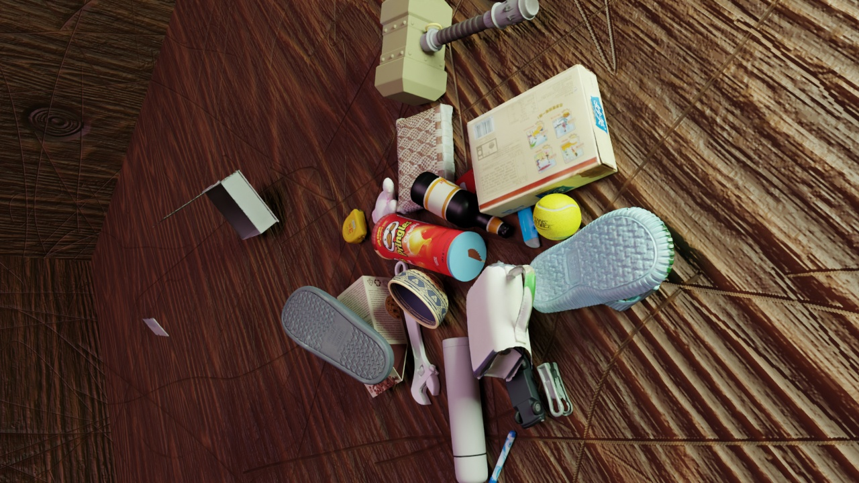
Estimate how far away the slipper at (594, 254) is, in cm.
80.6
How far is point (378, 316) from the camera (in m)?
1.131
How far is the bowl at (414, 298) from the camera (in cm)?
105.9
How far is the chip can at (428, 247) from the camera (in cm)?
106.3
